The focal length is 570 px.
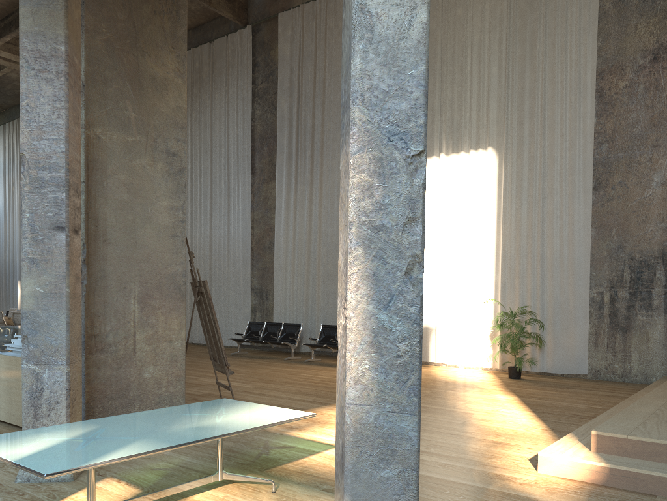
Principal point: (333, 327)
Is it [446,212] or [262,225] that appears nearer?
[446,212]

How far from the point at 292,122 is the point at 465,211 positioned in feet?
17.9

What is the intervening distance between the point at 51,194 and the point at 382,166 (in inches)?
110

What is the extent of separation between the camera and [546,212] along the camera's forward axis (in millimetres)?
10722

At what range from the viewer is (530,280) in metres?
10.9

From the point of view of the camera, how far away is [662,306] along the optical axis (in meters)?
9.72

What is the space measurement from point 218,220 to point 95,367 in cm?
1165

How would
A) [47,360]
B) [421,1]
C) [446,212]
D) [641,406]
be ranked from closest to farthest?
[421,1] < [47,360] < [641,406] < [446,212]

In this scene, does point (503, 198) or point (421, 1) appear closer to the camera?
point (421, 1)

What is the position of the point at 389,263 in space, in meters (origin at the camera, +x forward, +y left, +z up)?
(2.38, -0.23, 0.27)

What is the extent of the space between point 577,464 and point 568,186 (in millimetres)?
7516

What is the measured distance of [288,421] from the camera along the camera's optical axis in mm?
3744

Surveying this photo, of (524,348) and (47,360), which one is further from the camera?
(524,348)

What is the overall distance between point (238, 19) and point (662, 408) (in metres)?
14.4

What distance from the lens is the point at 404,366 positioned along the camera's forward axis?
2.41 m

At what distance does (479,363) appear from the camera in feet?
38.0

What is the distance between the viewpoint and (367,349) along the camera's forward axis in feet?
7.83

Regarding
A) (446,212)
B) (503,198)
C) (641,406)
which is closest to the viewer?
(641,406)

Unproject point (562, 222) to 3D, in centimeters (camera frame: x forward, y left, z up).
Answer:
(1052, -421, 193)

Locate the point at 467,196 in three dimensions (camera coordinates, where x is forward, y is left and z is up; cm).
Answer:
(1171, -274, 268)

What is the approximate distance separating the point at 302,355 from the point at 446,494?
34.0 feet

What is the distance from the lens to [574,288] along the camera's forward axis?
1042 cm

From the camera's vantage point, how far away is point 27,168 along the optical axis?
4041 mm
